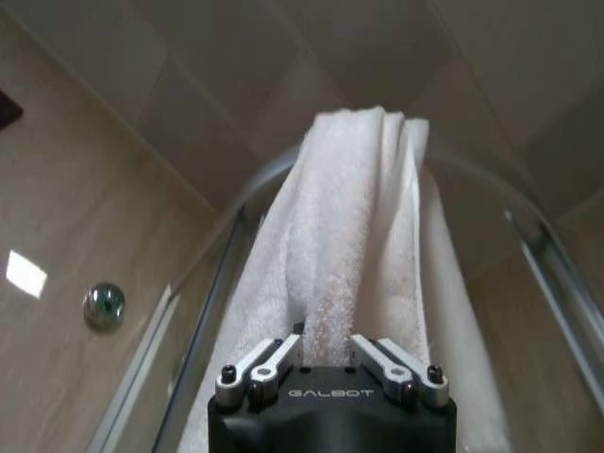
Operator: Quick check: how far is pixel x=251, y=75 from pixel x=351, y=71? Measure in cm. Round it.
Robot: ~30 centimeters
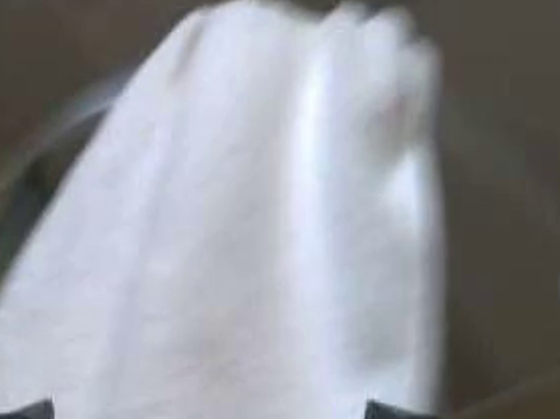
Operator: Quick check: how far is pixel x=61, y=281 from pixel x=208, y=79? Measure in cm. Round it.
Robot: ~20 centimeters
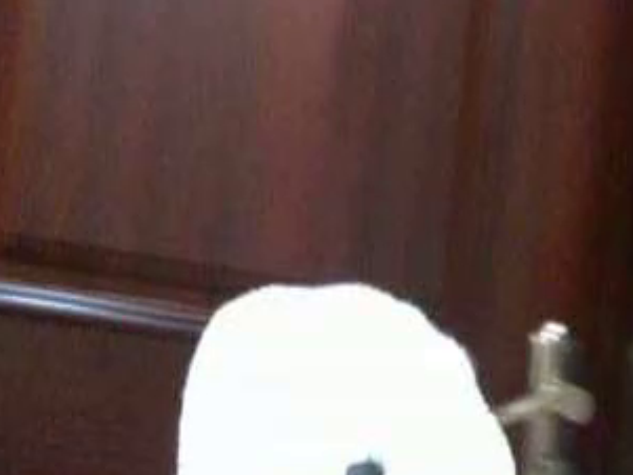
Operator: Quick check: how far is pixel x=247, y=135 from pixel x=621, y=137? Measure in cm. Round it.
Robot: ~30 centimeters
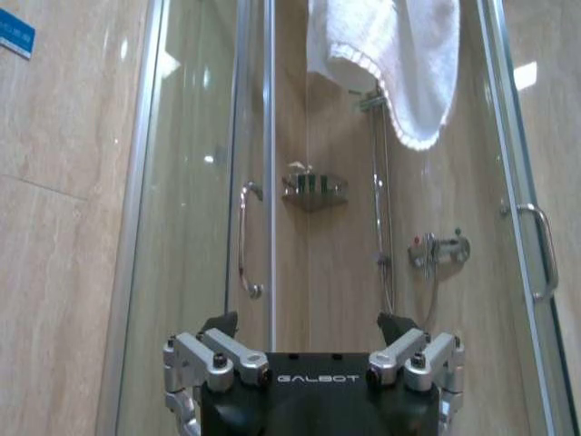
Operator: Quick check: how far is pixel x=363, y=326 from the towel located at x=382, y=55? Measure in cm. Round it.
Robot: ~87 centimeters
